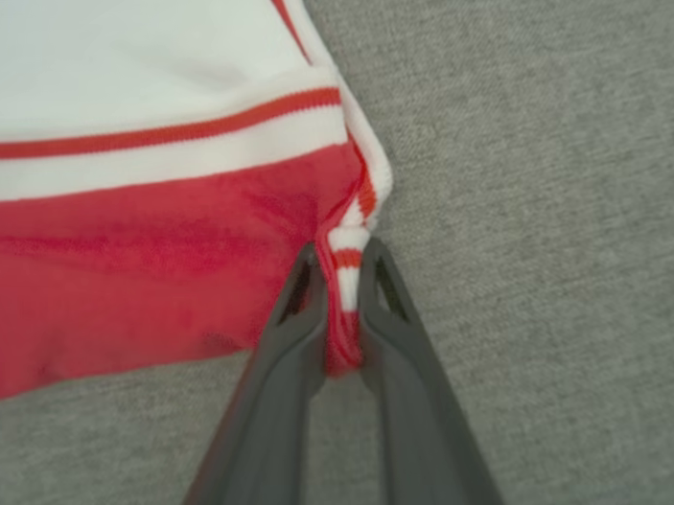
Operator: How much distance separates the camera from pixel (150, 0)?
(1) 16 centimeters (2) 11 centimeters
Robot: (2) 11 centimeters
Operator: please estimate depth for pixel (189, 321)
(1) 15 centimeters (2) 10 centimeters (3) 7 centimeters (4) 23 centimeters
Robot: (2) 10 centimeters
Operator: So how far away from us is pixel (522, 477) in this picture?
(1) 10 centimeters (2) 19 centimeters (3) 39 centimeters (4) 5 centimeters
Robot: (1) 10 centimeters
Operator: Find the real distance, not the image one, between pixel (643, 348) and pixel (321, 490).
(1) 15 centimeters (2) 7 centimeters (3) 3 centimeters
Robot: (2) 7 centimeters
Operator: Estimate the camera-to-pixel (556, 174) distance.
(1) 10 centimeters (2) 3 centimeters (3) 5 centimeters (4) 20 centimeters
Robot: (1) 10 centimeters
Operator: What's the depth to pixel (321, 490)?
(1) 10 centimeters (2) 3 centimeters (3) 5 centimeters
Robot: (1) 10 centimeters
